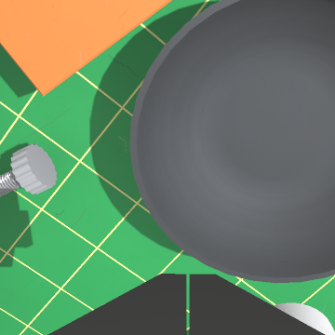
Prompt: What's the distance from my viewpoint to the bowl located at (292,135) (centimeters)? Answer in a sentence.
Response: The bowl located at (292,135) has a depth from the camera of 22.6 centimeters.

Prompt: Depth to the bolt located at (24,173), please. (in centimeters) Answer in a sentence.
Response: The range from the camera to the bolt located at (24,173) is 22.5 centimeters.

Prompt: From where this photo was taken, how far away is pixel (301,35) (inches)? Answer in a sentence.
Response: In this image, the depth of pixel (301,35) is roughly 8.0 inches.

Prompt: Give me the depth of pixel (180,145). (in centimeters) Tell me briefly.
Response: Pixel (180,145) lies at roughly 22.5 centimeters from the camera.

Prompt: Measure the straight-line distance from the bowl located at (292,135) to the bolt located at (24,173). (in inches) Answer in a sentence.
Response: Measured point to point, the bowl located at (292,135) and the bolt located at (24,173) are 5.2 inches apart.

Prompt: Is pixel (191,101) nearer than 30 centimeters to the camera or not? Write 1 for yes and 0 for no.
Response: 1

